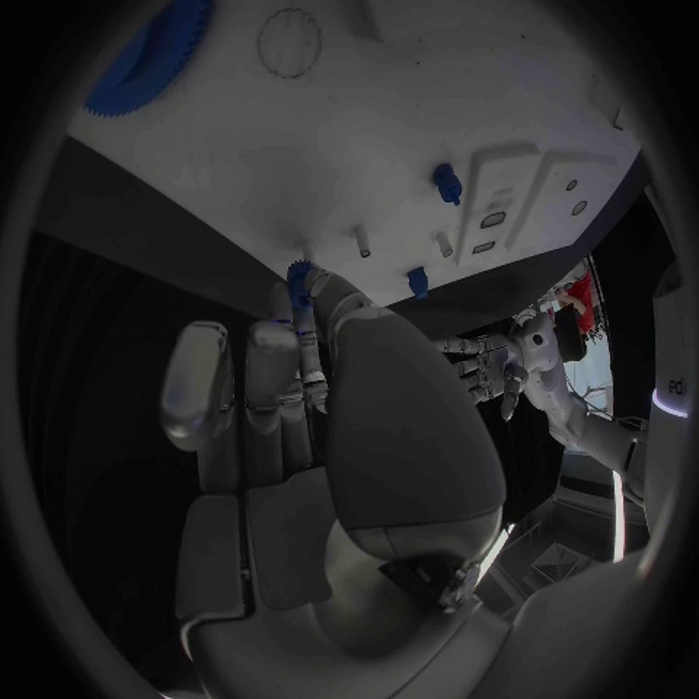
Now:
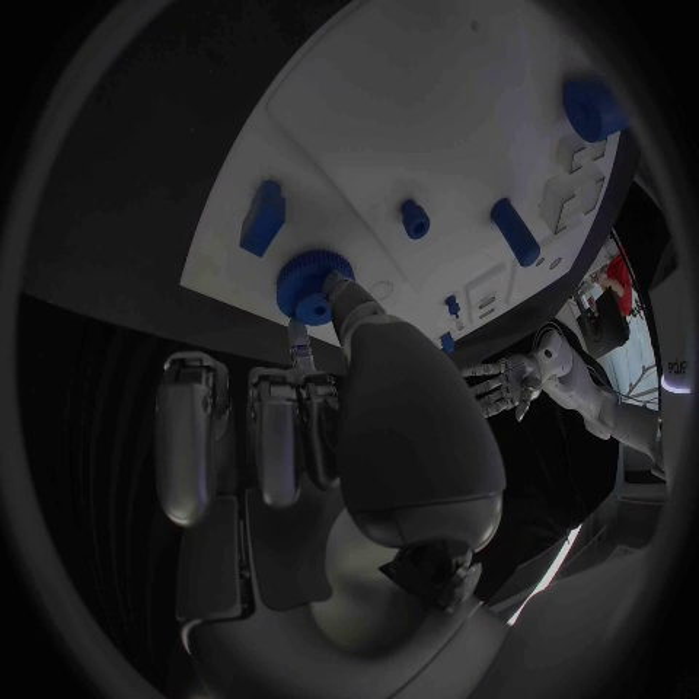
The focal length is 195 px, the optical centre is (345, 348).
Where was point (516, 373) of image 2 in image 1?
[497, 357]
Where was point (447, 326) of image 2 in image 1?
[422, 253]
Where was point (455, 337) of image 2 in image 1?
[426, 283]
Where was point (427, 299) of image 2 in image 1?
[401, 142]
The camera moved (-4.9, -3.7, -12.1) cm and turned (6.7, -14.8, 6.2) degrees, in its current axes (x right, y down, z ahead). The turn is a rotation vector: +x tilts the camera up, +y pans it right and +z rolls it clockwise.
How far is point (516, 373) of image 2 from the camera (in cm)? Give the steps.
Same point in image 1: (497, 357)
Lens distortion: too large to triangulate
Estimated depth: about 30.8 cm
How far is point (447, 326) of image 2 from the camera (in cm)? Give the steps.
Same point in image 1: (422, 253)
Lens distortion: too large to triangulate
Estimated depth: about 27.5 cm
